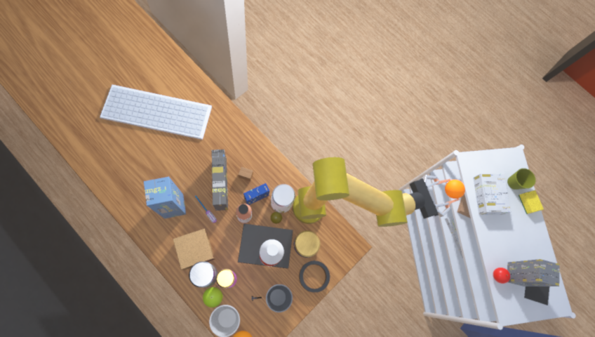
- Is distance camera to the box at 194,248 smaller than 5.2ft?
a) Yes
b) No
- a
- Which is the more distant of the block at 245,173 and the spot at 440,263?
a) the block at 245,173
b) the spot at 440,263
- b
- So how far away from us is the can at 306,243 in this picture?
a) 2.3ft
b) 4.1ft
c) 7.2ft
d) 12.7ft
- b
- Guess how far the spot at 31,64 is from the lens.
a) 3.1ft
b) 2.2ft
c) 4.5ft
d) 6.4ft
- c
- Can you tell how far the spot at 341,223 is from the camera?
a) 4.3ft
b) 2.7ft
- a
